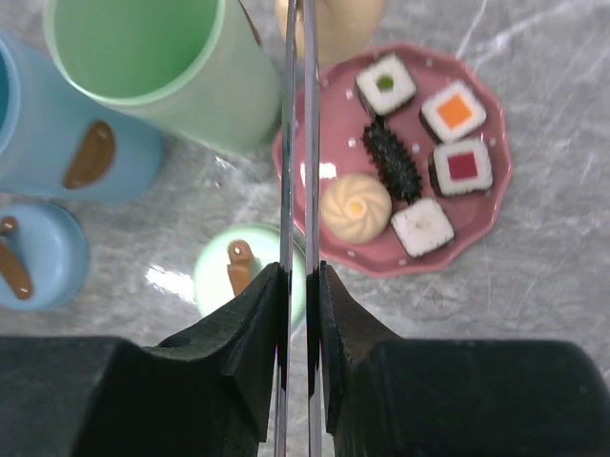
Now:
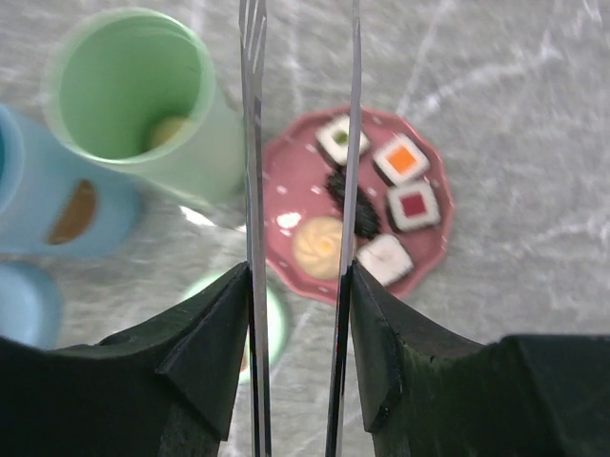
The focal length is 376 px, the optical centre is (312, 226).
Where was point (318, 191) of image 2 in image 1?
[354, 144]
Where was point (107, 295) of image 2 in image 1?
[131, 242]
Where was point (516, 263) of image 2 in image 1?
[579, 241]
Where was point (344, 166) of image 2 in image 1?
[385, 116]
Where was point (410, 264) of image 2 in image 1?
[451, 233]
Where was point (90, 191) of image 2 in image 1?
[107, 135]
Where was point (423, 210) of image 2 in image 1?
[473, 173]
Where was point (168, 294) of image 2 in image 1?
[190, 246]
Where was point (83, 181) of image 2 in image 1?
[99, 123]
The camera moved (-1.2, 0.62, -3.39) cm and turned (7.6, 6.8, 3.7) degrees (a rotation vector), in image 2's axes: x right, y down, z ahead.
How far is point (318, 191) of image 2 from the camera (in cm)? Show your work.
In image 1: (354, 144)
Lens distortion: small
Without the rotation = (354, 144) rotated by (-7.6, -6.8, -3.7) degrees = (305, 194)
Disparity in x = 305 - 318 = -13 px
Pixels from centre = 305 - 312 = -7 px
Depth = (focal length * move right - pixels from centre * move ahead) / disparity = (376 * (-1.2) - (-7) * (-3.39)) / (-13) = (-451.2 - 23.73) / (-13) = -474.93 / (-13) = 36.5 cm
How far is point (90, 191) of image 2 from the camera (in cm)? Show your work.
In image 1: (107, 135)
Lens distortion: small
Without the rotation = (107, 135) rotated by (-7.6, -6.8, -3.7) degrees = (46, 197)
Disparity in x = 46 - 90 = -44 px
Pixels from centre = 46 - 312 = -266 px
Depth = (focal length * move right - pixels from centre * move ahead) / disparity = (376 * (-1.2) - (-266) * (-3.39)) / (-44) = (-451.2 - 901.74) / (-44) = -1352.94 / (-44) = 30.7 cm
